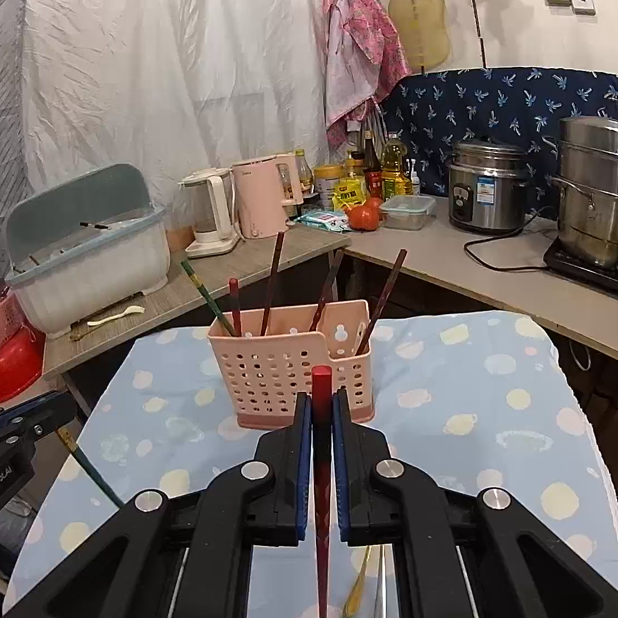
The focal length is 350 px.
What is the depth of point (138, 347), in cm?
60.9
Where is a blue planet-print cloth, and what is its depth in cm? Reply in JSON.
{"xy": [476, 402], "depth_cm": 41.1}
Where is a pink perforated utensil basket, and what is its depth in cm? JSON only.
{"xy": [264, 370], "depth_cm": 39.0}
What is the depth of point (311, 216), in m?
1.048
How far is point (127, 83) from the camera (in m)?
0.664
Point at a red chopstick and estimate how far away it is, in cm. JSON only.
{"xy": [270, 287], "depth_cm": 40.8}
